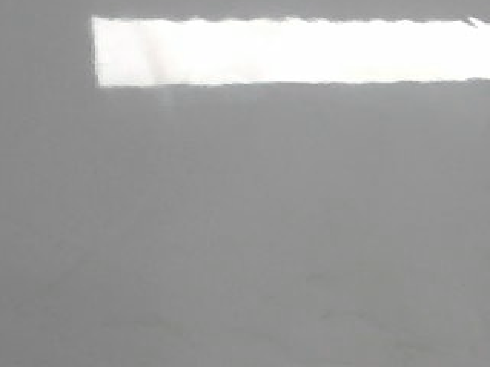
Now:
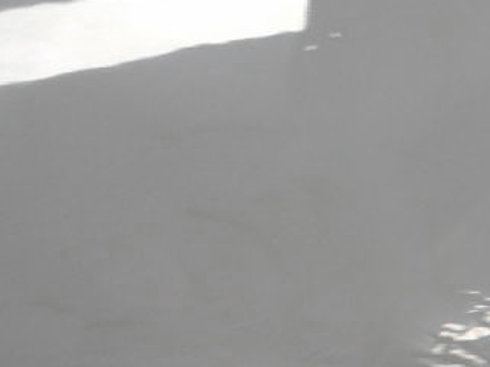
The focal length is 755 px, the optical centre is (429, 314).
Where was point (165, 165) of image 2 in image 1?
[487, 214]
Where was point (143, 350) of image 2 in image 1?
out of view
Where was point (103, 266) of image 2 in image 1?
[420, 294]
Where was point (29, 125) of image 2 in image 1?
[390, 159]
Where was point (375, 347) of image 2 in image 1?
out of view
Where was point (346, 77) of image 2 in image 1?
out of view
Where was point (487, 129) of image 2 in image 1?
out of view
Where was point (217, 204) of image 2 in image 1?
out of view
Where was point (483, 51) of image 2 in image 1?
out of view
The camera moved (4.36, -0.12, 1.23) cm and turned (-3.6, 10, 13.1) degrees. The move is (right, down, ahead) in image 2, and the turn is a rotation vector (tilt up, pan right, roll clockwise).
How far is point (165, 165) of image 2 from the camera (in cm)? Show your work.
In image 1: (487, 214)
Lens distortion: small
With the camera's turn undone = (487, 214) rotated by (3.6, -10, -13.1) degrees = (326, 169)
Shift in x = 326 - 165 = 161 px
Pixels from centre = 326 - 429 = -103 px
Depth = (focal length * move right - pixels from centre * move ahead) / shift = (755 * 4.36 - (-103) * 1.23) / 161 = (3291.8 - (-126.69)) / 161 = 3418.49 / 161 = 21.2 cm
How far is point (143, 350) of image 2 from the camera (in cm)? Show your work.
In image 1: out of view, so can't triangulate
Depth: about 20.4 cm
